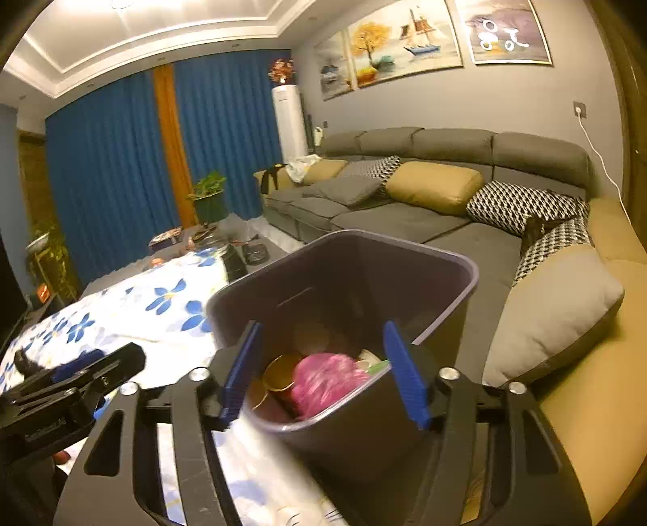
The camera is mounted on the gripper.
Point to a dark purple trash bin.
=> (x=445, y=291)
what is distance of the point at (x=343, y=124) to the camera
=> ~8.2 ft.
camera-to-point at (x=184, y=191) minus camera-to-flowered tablecloth at pixel (x=133, y=308)?
=> ~7.7 ft.
Depth reading at the point at (x=282, y=169)?
=> ~8.5 ft.
Does this frame include the grey sofa? (Y/N)
=> Y.
Where in the image can you see the pink crumpled wad?
=> (x=328, y=384)
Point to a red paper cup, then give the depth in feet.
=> Not in view.
